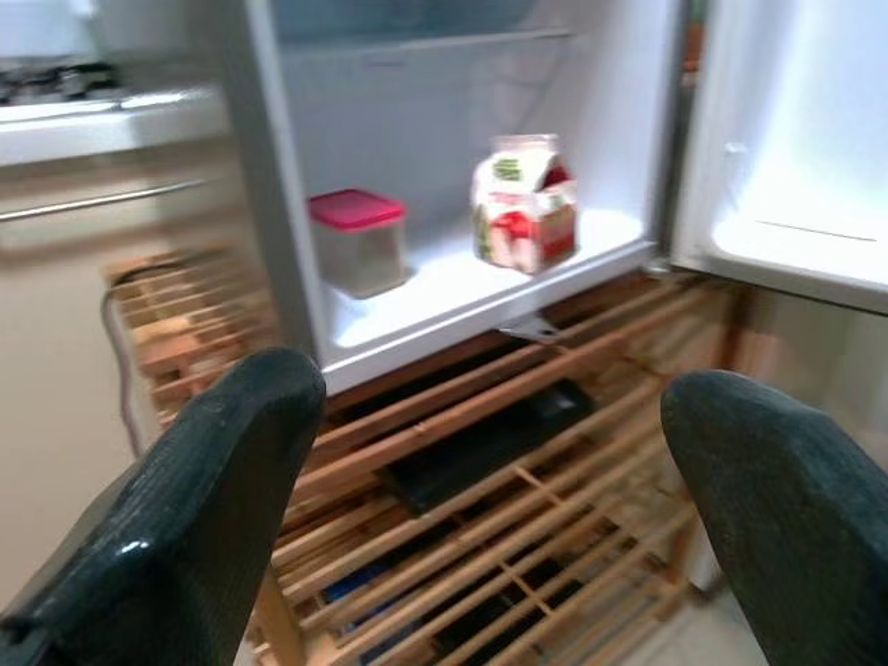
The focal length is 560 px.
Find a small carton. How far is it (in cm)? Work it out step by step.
Pixel: (522, 188)
Endpoints: (523, 135), (523, 271)
Span in the image = 271 - 135 = 136 px
True span ~ 11.2 cm
Distance from the camera = focal length * true span / span in the image = 560 * 11.2 / 136 = 46.1 cm
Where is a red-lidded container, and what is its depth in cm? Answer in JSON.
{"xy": [358, 225], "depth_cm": 42.3}
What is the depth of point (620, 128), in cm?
53.0
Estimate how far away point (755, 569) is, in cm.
7.7
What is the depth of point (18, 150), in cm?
56.1
